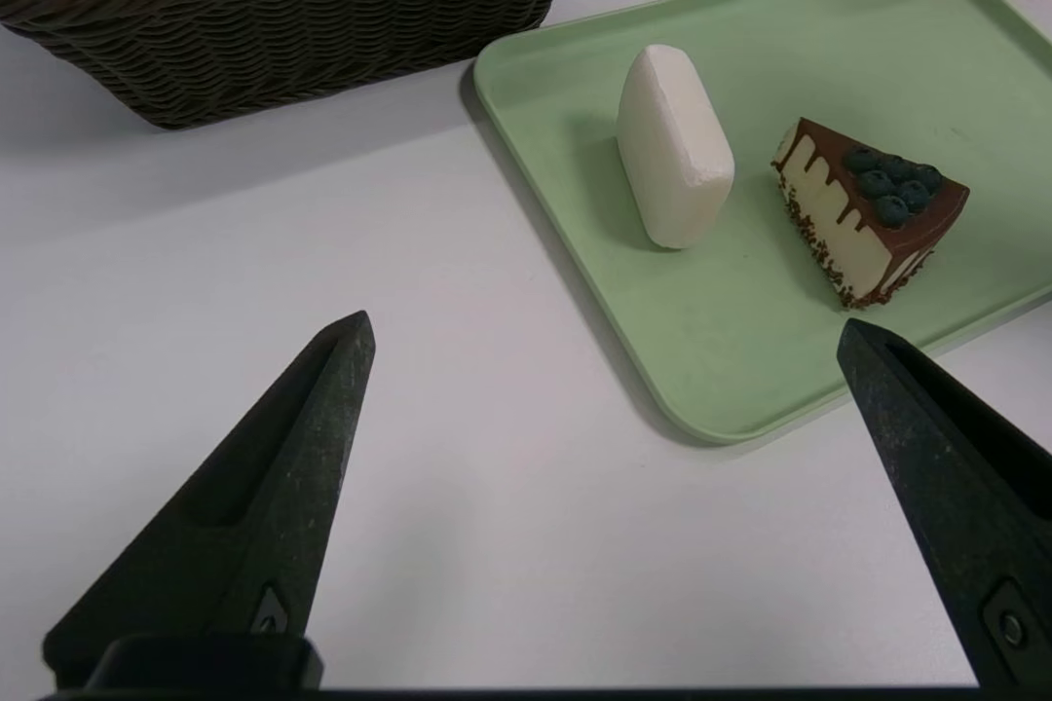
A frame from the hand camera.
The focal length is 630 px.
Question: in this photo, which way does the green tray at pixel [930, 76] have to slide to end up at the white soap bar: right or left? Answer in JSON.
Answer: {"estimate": "left"}

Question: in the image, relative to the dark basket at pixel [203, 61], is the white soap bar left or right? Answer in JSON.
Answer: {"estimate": "right"}

